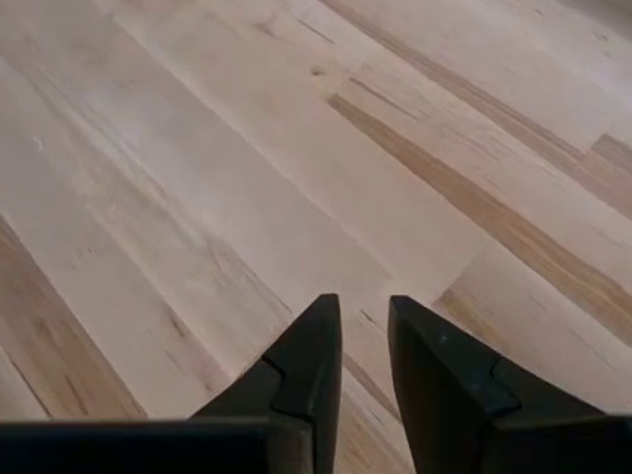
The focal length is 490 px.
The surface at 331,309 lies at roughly 95mm from the camera.
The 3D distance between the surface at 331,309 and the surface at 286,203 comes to 162mm.
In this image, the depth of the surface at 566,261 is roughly 210mm.
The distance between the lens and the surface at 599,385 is 196mm.
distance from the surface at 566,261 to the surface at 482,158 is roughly 60mm
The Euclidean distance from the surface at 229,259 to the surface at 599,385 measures 178mm.
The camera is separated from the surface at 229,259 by 254mm.
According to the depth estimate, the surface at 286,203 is 253mm from the camera.
